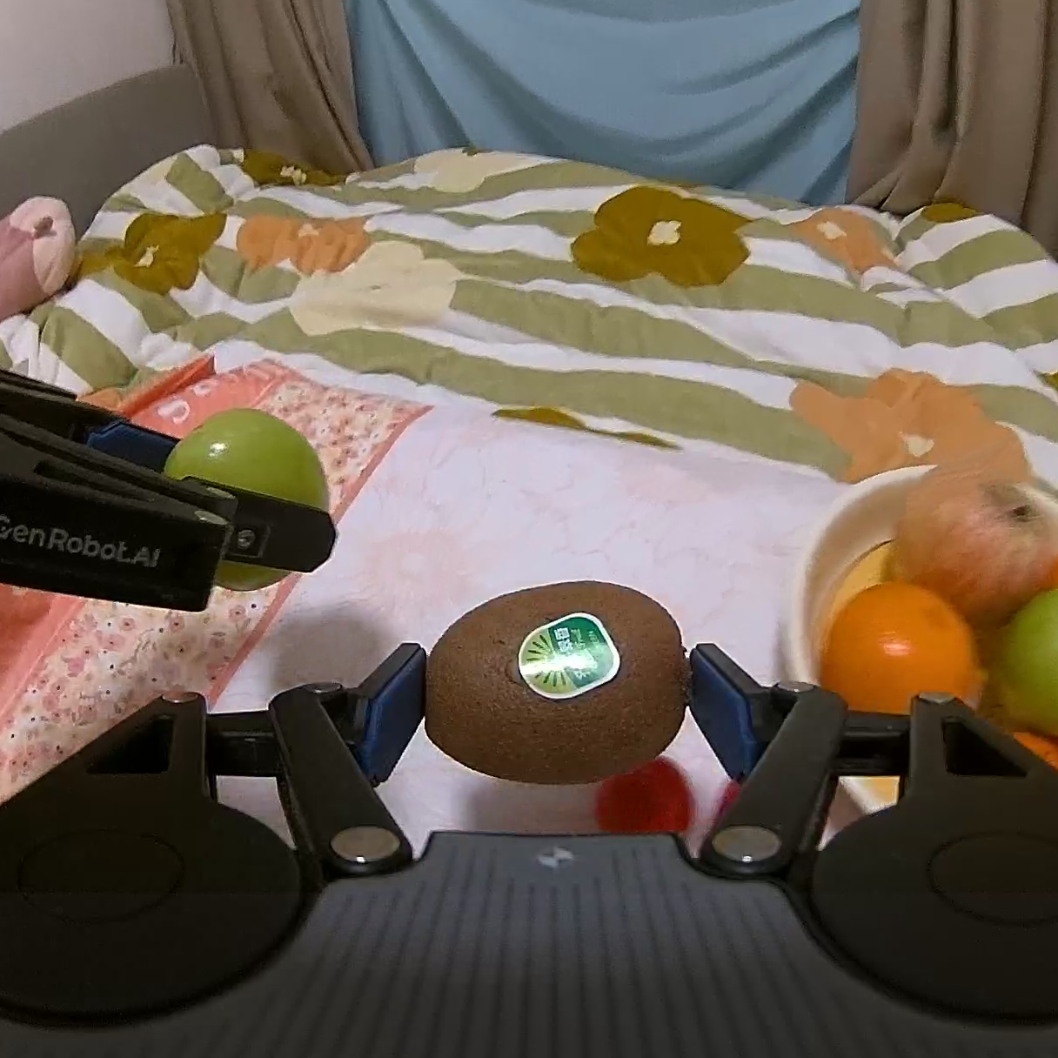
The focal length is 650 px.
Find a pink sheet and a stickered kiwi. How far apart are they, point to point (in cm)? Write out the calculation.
Pink sheet: at (475, 507), depth ~ 30.4 cm
Stickered kiwi: at (555, 681), depth ~ 12.1 cm
Difference across the image ~ 5.0 cm
Depth difference = 30.4 - 12.1 = 18.3 cm
Distance = sqrt(difference across the image**2 + depth difference**2) = sqrt(5.0**2 + 18.3**2) = 19.0 cm
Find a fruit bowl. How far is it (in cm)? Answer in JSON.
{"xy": [831, 530], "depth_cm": 24.5}
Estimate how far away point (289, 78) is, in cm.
114.7
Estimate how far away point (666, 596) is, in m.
0.263
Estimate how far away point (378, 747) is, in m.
0.102
